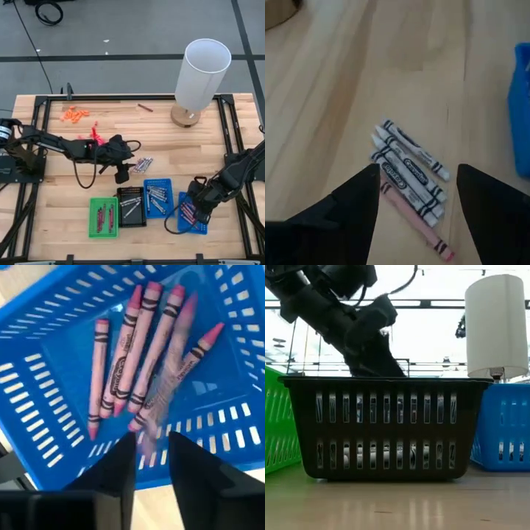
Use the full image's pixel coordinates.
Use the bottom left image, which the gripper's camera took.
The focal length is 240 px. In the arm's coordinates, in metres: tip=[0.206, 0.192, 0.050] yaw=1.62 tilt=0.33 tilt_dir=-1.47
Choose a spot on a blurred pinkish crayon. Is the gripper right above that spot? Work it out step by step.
Blurred pinkish crayon: pixel (171, 375)
Going straight down, the gripper lands at: (175, 397)
Gap right in the picture ~ -0.003 m
Gap up in the picture ~ 0.016 m
Picture right, in the arm's axes = (cos(yaw), sin(yaw)) = (cos(1.62), sin(1.62)) = (-0.049, 0.999)
Picture up, in the arm's axes = (-sin(yaw), cos(yaw)) = (-0.999, -0.049)
Move = gap right * picture right + gap up * picture up = -0.003 * (-0.049, 0.999) + 0.016 * (-0.999, -0.049) = (-0.016, -0.004) m
New position = tip + move = (0.206, 0.192) + (-0.016, -0.004) = (0.190, 0.188) m
Distance to move = sqrt((-0.016)**2 + (-0.004)**2) = 0.016 m
Lined up (within 0.02 m)? 0.016 < 0.02, so yes
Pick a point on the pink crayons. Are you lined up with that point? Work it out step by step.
Pink crayons: pixel (127, 361)
Going straight down, the gripper lands at: (175, 397)
Gap right in the picture ~ -0.032 m
Gap up in the picture ~ 0.024 m
Picture right, in the arm's axes = (cos(yaw), sin(yaw)) = (cos(1.62), sin(1.62)) = (-0.049, 0.999)
Picture up, in the arm's axes = (-sin(yaw), cos(yaw)) = (-0.999, -0.049)
Move = gap right * picture right + gap up * picture up = -0.032 * (-0.049, 0.999) + 0.024 * (-0.999, -0.049) = (-0.022, -0.033) m
New position = tip + move = (0.206, 0.192) + (-0.022, -0.033) = (0.184, 0.159) m
Distance to move = sqrt((-0.022)**2 + (-0.033)**2) = 0.040 m
Lined up (within 0.02 m)? 0.040 >= 0.02, so no
